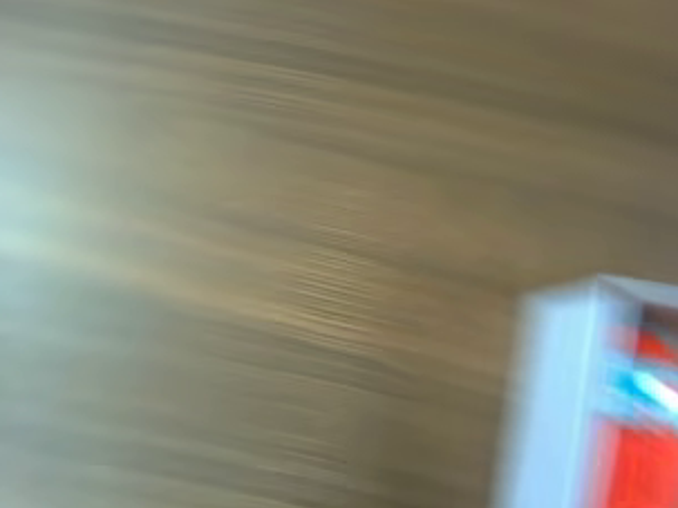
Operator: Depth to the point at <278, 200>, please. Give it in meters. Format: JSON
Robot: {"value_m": 0.388}
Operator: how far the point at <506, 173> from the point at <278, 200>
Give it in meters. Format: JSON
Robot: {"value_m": 0.123}
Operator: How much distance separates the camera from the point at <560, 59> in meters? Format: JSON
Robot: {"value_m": 0.414}
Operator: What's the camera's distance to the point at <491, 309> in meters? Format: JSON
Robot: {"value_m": 0.390}
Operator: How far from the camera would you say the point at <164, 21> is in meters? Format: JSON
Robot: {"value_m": 0.397}
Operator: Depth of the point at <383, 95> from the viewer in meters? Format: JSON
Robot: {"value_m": 0.402}
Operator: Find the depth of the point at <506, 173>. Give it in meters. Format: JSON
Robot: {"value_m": 0.402}
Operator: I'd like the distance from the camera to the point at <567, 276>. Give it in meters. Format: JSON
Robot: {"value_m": 0.396}
